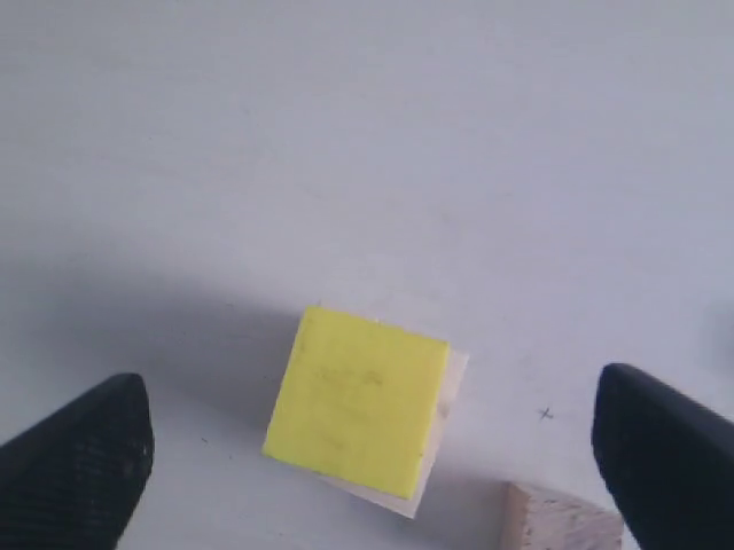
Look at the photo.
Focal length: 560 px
How far back from the lens is the spot at pixel 647,275?
[A] 748mm
[B] 364mm
[B] 364mm

Measure the spot at pixel 515,479 to the spot at pixel 332,160, straight line.
[A] 339mm
[B] 234mm
[C] 162mm
[B] 234mm

If I'm looking through this camera, how far away is the spot at pixel 655,518?
[A] 99mm
[B] 48mm
[C] 23mm
[A] 99mm

distance from camera to the spot at pixel 332,160?
[A] 822mm
[B] 390mm
[C] 1193mm
[D] 566mm
[B] 390mm

Is it the case that the spot at pixel 515,479 is closer to the camera than the spot at pixel 143,40?
[A] No
[B] Yes
[B] Yes

I need the actual distance from the spot at pixel 143,40 to the spot at pixel 180,410, not the on-screen one.
[A] 265mm
[B] 144mm
[A] 265mm

does the spot at pixel 180,410 exceed 500mm in distance from the camera
[A] Yes
[B] No
[B] No

